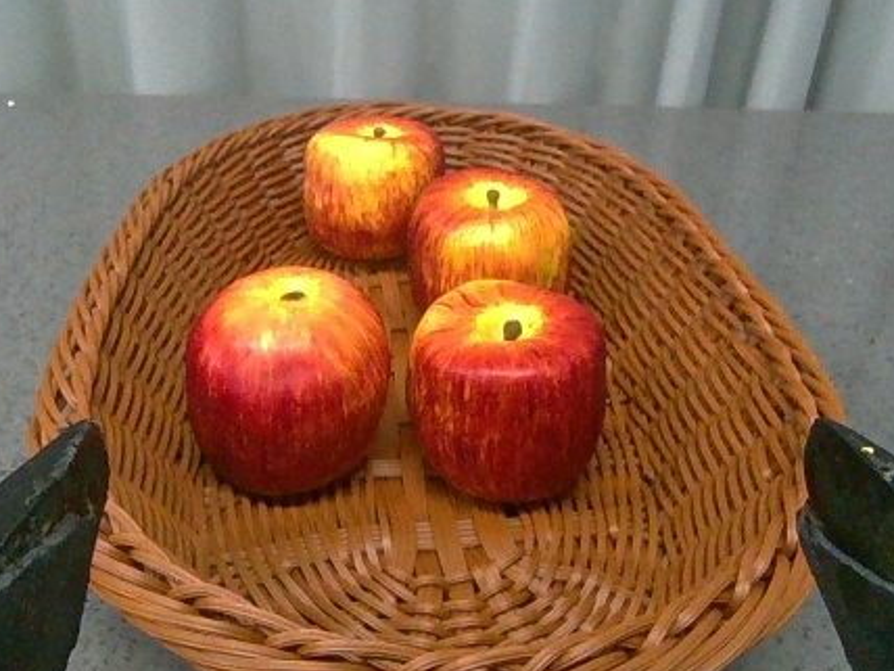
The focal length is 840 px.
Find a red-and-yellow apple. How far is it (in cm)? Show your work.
Location: (481, 224)
Endpoints: (409, 244), (566, 221)
Size in the image = √((566 − 409)² + (244 − 221)²) = 159 px
Physical size ≈ 6.4 cm
Depth = focal length × physical size / size in the image = 840 × 6.4 / 159 = 33.8 cm
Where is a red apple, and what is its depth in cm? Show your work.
Location: (370, 168)
Endpoints: (372, 118), (372, 258)
Size in the image = 258 − 118 = 140 px
Physical size ≈ 6.8 cm
Depth = focal length × physical size / size in the image = 840 × 6.8 / 140 = 40.8 cm
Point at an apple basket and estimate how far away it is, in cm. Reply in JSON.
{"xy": [402, 611], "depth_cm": 23.8}
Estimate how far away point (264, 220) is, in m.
0.423
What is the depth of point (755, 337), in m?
0.271
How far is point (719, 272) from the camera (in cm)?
30.6
